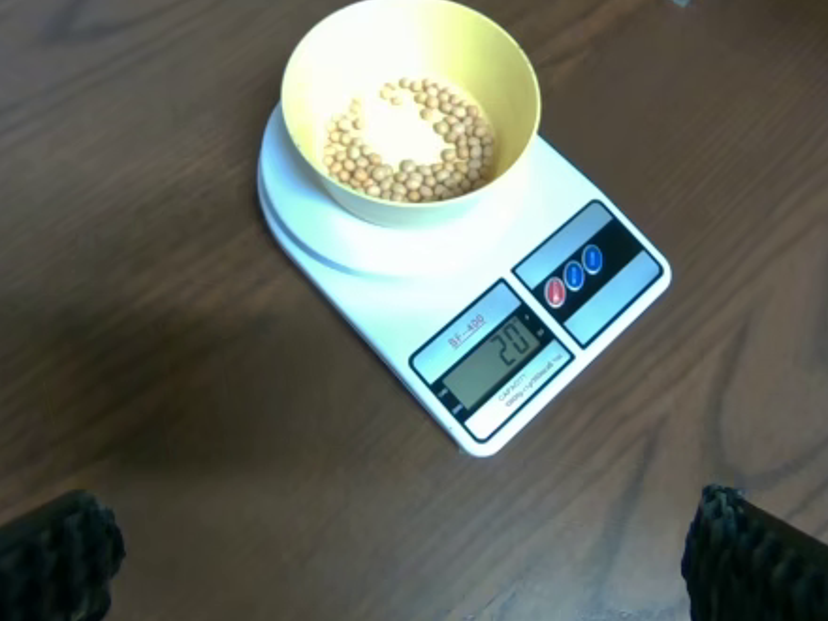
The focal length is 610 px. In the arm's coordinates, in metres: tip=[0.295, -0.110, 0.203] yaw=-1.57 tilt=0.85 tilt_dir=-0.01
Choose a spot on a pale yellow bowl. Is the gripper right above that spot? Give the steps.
Pale yellow bowl: pixel (416, 36)
Going straight down, the gripper lands at: (396, 556)
Gap right in the picture ≈ 0.006 m
Gap up in the picture ≈ 0.247 m
Picture right, in the arm's axes = (cos(yaw), sin(yaw)) = (cos(-1.57), sin(-1.57)) = (0.001, -1.000)
Picture up, in the arm's axes = (-sin(yaw), cos(yaw)) = (1.000, 0.001)
Move = gap right · picture right + gap up · picture up = 0.006 · (0.001, -1.000) + 0.247 · (1.000, 0.001) = (0.247, -0.006) m
Goal = tip + move = (0.295, -0.110) + (0.247, -0.006) = (0.542, -0.116) m
Length of the move = √(0.247² + (-0.006)²) = 0.247 m
Lined up (within 0.02 m)? 0.247 ≥ 0.02, so no
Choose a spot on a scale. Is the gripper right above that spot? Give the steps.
Scale: pixel (488, 300)
Going straight down, the gripper lands at: (396, 556)
Gap right in the picture ≈ 0.044 m
Gap up in the picture ≈ 0.121 m
Picture right, in the arm's axes = (cos(yaw), sin(yaw)) = (cos(-1.57), sin(-1.57)) = (0.001, -1.000)
Picture up, in the arm's axes = (-sin(yaw), cos(yaw)) = (1.000, 0.001)
Move = gap right · picture right + gap up · picture up = 0.044 · (0.001, -1.000) + 0.121 · (1.000, 0.001) = (0.121, -0.044) m
Goal = tip + move = (0.295, -0.110) + (0.121, -0.044) = (0.416, -0.154) m
Length of the move = √(0.121² + (-0.044)²) = 0.129 m
Lined up (within 0.02 m)? 0.129 ≥ 0.02, so no
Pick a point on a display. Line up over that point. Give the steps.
Display: pixel (505, 350)
Going straight down, the gripper lands at: (396, 556)
Gap right in the picture ≈ 0.052 m
Gap up in the picture ≈ 0.095 m
Picture right, in the arm's axes = (cos(yaw), sin(yaw)) = (cos(-1.57), sin(-1.57)) = (0.001, -1.000)
Picture up, in the arm's axes = (-sin(yaw), cos(yaw)) = (1.000, 0.001)
Move = gap right · picture right + gap up · picture up = 0.052 · (0.001, -1.000) + 0.095 · (1.000, 0.001) = (0.095, -0.052) m
Goal = tip + move = (0.295, -0.110) + (0.095, -0.052) = (0.390, -0.162) m
Length of the move = √(0.095² + (-0.052)²) = 0.108 m
Lined up already (within 0.02 m)? 0.108 ≥ 0.02, so no
